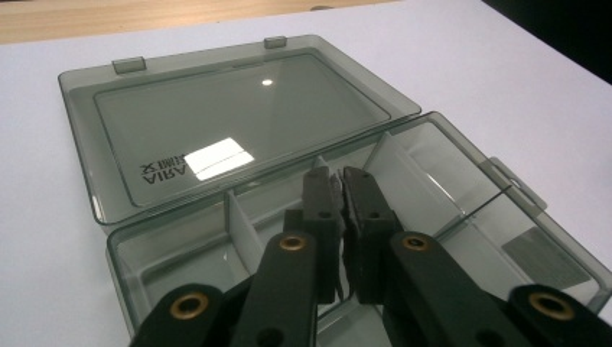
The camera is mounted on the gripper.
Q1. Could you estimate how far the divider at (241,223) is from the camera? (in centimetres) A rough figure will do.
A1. 14 cm

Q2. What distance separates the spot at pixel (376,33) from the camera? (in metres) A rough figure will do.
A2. 0.33 m

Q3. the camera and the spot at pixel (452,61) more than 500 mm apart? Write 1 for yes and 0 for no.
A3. 0

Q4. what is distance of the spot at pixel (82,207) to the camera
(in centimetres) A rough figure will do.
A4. 16 cm

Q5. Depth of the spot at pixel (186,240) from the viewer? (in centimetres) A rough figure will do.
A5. 16 cm

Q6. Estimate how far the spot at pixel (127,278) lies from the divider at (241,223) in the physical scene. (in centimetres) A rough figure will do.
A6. 6 cm

